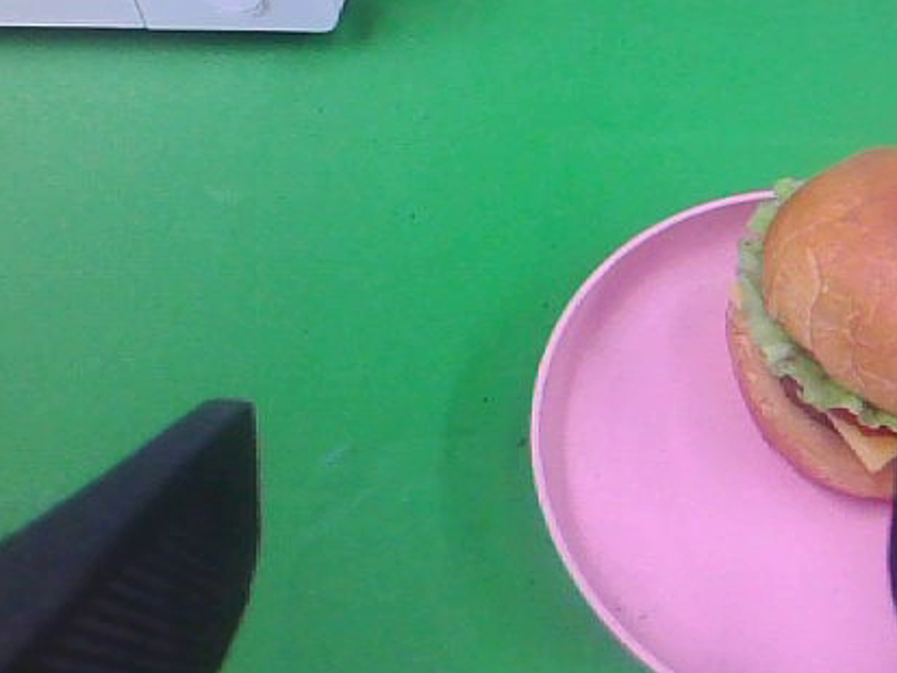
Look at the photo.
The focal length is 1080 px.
**Question:** Sideways, where's the pink plate at x=652, y=524 compared to the fingertips in millimetres? No need to be exact.
**Answer:** 26 mm right

**Question:** State the up/down offset of the pink plate at x=652, y=524 from the gripper's pointing line in the gripper's own frame. Measure in millimetres. No need to be exact.
**Answer:** 161 mm down

**Question:** In gripper-forward terms, how far away is the pink plate at x=652, y=524 from the tips in millimetres? No need to be exact.
**Answer:** 203 mm

